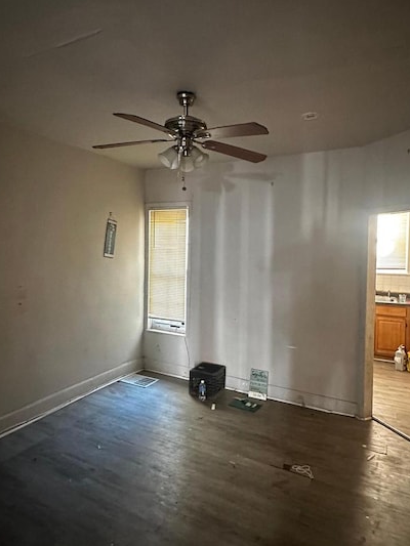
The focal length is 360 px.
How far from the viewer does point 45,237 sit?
3518 millimetres

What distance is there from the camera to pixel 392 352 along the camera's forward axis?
531cm

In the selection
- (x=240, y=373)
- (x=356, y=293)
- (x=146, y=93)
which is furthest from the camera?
(x=240, y=373)

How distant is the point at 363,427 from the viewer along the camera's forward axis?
3.50 metres

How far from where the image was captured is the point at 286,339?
401cm

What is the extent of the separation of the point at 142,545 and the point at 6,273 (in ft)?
7.81

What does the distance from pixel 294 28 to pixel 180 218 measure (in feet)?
10.3

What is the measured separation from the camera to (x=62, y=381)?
3830 mm

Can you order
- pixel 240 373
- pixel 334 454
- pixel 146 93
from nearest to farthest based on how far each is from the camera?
pixel 146 93 < pixel 334 454 < pixel 240 373

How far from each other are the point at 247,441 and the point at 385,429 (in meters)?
1.37

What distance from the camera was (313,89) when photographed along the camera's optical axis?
225 cm

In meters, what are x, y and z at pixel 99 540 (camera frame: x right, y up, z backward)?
(-0.61, -1.54, -2.13)

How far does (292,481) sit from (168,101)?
2.90 metres

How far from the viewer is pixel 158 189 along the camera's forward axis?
467 centimetres

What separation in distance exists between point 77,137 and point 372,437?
3.94 meters

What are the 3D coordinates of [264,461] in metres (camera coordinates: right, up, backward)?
(0.48, -1.50, -2.92)

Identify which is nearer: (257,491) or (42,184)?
(257,491)

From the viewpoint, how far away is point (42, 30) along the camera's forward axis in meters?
1.68

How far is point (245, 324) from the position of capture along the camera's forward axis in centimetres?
425

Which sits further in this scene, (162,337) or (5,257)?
(162,337)

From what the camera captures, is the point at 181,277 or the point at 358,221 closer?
the point at 358,221

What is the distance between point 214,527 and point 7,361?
2.24m

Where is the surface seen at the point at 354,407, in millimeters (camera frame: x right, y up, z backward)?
(1508, -1347, -3689)
